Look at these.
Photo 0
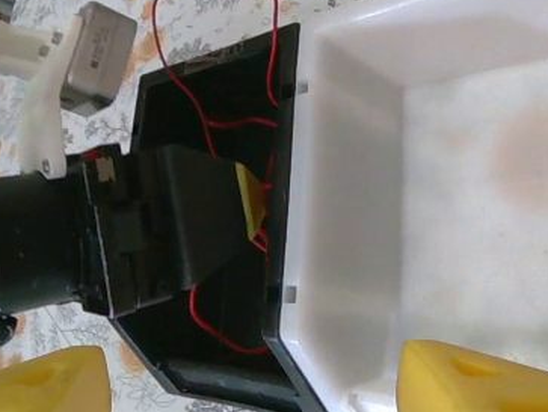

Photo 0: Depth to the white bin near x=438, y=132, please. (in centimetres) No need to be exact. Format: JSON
{"value_cm": 30}
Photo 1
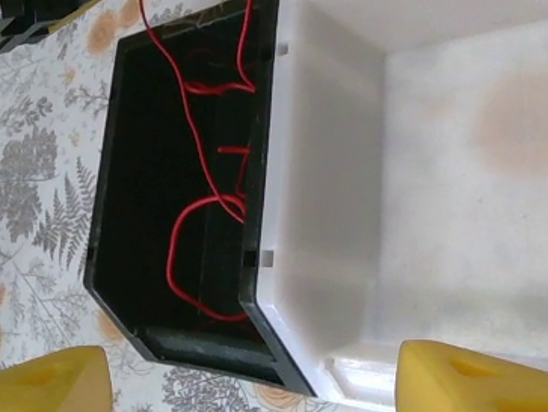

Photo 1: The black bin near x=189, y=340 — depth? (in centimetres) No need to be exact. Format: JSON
{"value_cm": 30}
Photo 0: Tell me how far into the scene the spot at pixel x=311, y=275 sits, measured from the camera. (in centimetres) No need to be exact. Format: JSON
{"value_cm": 25}
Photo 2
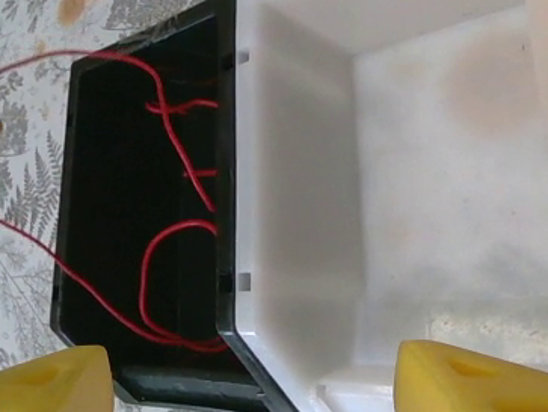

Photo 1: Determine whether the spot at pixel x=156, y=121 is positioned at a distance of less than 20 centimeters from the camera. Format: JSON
{"value": false}
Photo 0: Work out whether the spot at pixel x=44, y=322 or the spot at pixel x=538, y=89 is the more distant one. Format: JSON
{"value": "spot at pixel x=44, y=322"}
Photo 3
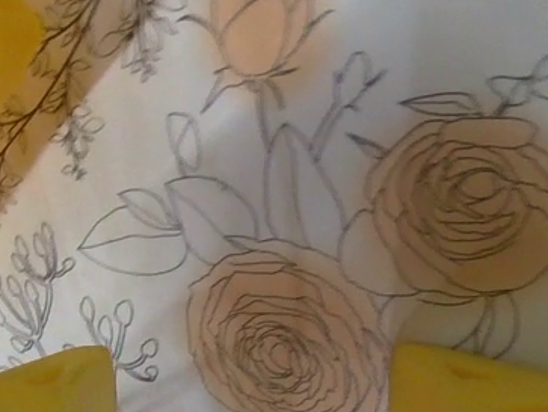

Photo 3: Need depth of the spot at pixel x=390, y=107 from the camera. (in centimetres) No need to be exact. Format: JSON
{"value_cm": 8}
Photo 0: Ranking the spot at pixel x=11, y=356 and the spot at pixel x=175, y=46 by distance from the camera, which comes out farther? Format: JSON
{"value": "spot at pixel x=11, y=356"}
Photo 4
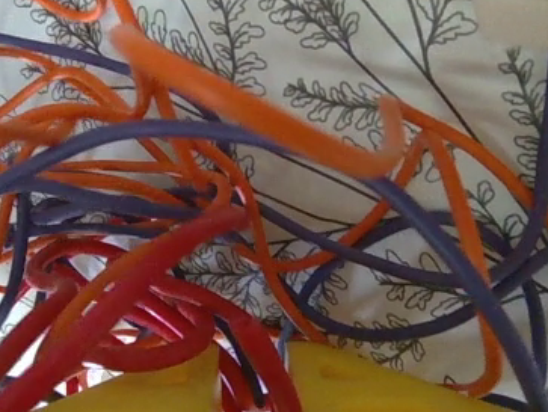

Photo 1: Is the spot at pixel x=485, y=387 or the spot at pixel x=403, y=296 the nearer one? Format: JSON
{"value": "spot at pixel x=485, y=387"}
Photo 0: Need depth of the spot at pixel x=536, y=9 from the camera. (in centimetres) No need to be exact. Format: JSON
{"value_cm": 22}
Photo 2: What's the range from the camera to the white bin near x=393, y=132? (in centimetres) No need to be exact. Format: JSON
{"value_cm": 27}
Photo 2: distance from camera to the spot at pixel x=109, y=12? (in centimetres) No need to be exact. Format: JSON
{"value_cm": 44}
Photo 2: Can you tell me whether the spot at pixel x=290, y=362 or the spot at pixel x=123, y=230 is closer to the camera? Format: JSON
{"value": "spot at pixel x=290, y=362"}
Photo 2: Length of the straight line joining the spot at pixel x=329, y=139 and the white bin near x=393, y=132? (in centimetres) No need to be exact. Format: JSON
{"value_cm": 3}
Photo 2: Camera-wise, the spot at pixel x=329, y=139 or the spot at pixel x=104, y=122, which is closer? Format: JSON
{"value": "spot at pixel x=329, y=139"}
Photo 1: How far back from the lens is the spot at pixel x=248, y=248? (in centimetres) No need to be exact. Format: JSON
{"value_cm": 24}
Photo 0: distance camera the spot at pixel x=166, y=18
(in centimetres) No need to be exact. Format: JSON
{"value_cm": 48}
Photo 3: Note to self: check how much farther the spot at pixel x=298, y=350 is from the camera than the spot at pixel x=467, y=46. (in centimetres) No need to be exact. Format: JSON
{"value_cm": 3}
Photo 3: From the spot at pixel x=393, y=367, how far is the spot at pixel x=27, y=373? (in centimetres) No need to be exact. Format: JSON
{"value_cm": 5}
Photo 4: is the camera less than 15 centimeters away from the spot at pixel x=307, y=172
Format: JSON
{"value": true}
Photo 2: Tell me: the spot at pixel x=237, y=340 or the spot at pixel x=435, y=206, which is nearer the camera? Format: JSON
{"value": "spot at pixel x=237, y=340"}
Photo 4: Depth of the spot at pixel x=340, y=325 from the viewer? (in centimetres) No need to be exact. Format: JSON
{"value_cm": 10}
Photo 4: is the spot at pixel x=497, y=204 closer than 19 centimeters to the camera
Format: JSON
{"value": true}
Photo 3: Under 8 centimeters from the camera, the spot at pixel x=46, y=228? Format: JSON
{"value": false}
